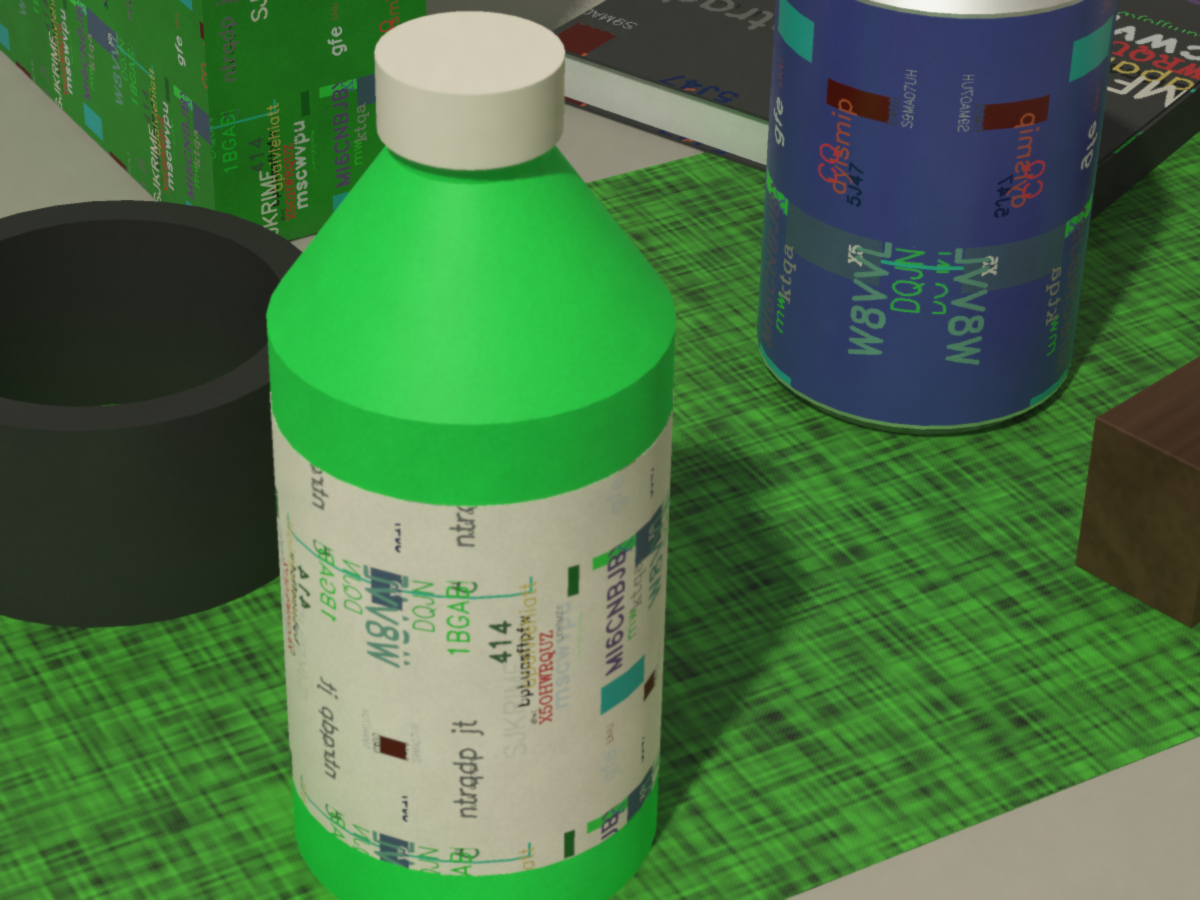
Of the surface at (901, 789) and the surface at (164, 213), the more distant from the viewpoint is the surface at (164, 213).
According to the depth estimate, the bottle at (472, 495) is 45.4 cm from the camera.
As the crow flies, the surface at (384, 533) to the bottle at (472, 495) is 1.8 cm.
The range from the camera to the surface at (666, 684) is 56.9 cm.
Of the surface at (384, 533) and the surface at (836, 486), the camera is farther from the surface at (836, 486).
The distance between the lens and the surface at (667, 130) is 76.6 cm.
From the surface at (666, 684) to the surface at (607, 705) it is 8.0 cm.
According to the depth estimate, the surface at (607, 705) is 49.0 cm from the camera.
